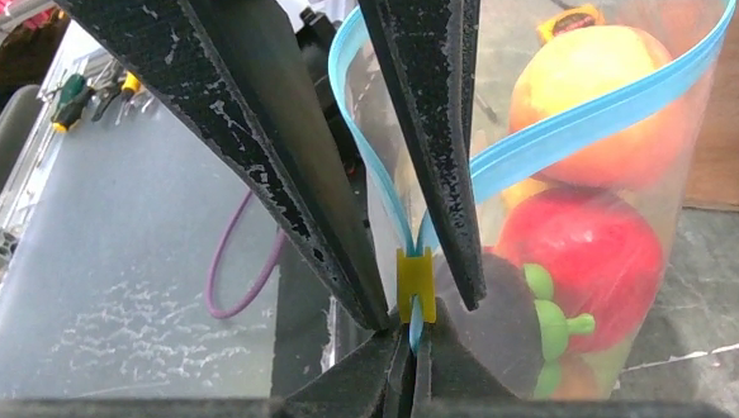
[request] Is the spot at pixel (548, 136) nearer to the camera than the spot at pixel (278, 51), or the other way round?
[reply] the spot at pixel (278, 51)
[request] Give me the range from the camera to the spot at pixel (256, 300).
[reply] 50.2 cm
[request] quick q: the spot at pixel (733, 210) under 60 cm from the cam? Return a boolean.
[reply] true
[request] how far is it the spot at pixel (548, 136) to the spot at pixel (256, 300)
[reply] 40.2 cm
